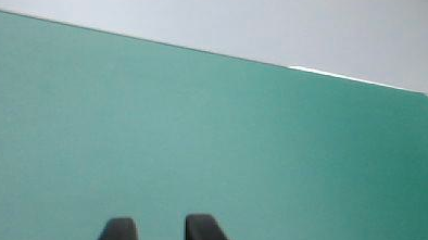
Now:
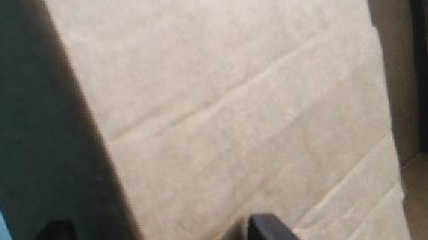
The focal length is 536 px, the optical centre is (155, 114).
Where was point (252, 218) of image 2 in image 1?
on the gripper
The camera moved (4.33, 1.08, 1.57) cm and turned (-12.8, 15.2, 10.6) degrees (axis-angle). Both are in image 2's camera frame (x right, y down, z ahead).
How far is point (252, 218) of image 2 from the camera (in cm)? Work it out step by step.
Same point in image 1: it moves with the camera, so can't triangulate
Depth ≈ 11.1 cm
